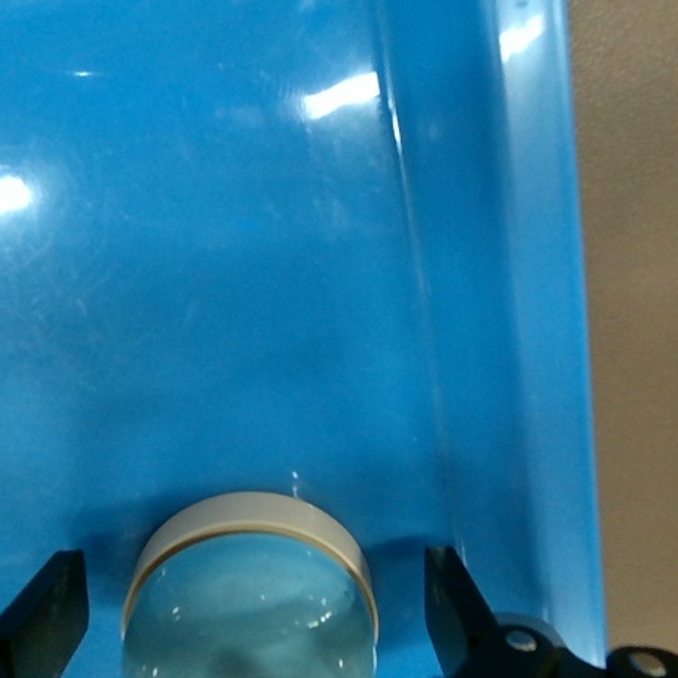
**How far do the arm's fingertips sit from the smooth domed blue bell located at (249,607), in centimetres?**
I estimate 4.1 cm.

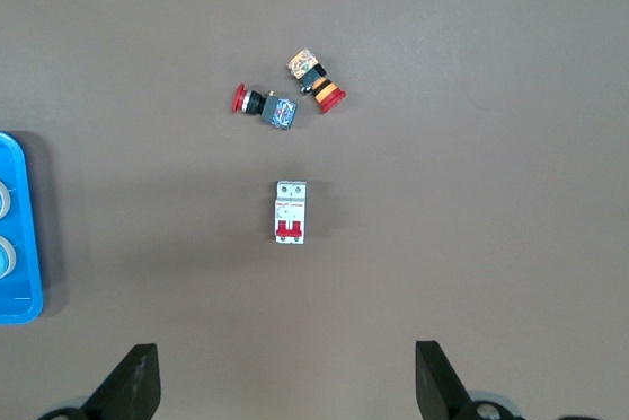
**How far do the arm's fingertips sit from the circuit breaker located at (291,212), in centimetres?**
I estimate 36.8 cm.

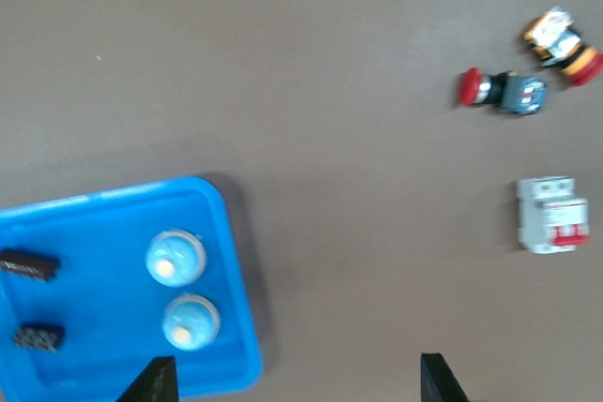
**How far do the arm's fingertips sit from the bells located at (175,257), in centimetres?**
I estimate 33.1 cm.

